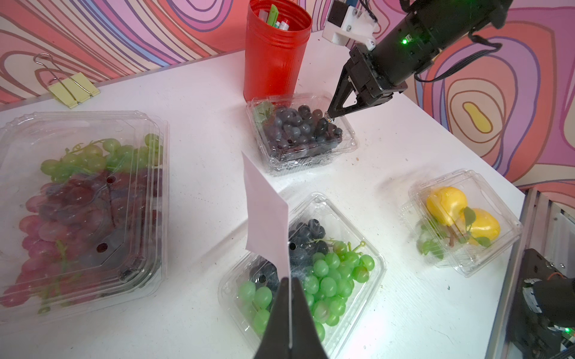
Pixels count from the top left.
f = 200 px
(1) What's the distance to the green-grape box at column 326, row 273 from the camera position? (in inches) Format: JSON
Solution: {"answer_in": 9.4}
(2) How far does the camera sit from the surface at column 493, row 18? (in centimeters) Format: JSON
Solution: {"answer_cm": 19.8}
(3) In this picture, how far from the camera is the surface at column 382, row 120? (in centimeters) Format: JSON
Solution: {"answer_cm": 49.7}
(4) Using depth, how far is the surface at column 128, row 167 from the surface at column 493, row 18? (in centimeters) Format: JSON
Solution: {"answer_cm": 42.5}
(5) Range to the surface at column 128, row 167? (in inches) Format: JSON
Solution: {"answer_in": 9.7}
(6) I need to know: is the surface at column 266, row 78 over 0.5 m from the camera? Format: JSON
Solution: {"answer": false}
